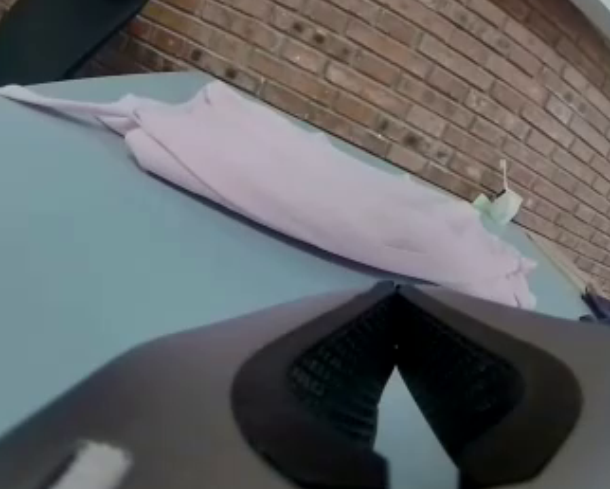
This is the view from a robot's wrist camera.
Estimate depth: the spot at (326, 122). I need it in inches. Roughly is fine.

27 in

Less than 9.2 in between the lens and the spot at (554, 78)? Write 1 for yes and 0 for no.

0

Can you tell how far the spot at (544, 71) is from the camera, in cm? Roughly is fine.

50 cm

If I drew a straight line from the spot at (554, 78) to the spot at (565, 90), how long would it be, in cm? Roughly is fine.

6 cm

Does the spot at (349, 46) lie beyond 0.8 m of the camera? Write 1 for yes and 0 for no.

0

